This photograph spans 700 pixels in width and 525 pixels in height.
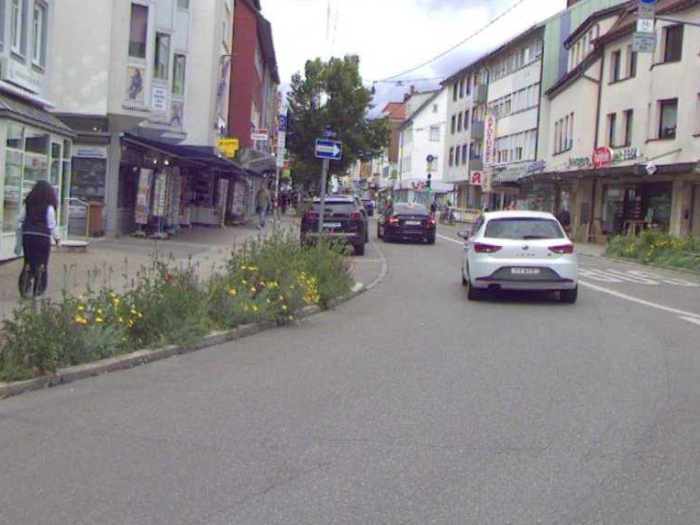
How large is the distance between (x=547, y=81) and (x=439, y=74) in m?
28.0

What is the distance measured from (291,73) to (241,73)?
16.4 m

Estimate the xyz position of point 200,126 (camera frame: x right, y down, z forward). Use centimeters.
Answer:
(-603, -525, 3556)

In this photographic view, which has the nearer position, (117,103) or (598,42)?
(117,103)

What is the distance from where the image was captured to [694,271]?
21324 millimetres

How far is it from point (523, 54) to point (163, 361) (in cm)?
5229

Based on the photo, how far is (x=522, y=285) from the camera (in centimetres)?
1580

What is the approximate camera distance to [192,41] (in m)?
35.3

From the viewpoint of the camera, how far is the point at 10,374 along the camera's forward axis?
7160mm

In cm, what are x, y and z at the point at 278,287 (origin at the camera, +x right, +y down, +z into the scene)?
(-94, 30, 1159)

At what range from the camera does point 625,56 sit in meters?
41.5

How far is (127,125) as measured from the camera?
79.8 ft

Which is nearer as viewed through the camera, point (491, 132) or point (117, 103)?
point (117, 103)

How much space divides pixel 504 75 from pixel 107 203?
42.1 metres

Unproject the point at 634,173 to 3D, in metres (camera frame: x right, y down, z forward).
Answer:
(11.68, -3.58, 39.03)

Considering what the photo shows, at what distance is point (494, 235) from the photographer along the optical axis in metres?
14.4

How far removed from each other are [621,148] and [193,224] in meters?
18.5

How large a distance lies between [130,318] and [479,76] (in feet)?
199

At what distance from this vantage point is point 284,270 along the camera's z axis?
11.9 meters

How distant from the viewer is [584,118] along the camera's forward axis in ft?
145

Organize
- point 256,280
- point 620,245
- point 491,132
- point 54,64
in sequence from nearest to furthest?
1. point 256,280
2. point 54,64
3. point 620,245
4. point 491,132

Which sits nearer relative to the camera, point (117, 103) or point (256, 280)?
point (256, 280)

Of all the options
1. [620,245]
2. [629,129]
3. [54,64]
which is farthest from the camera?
[629,129]
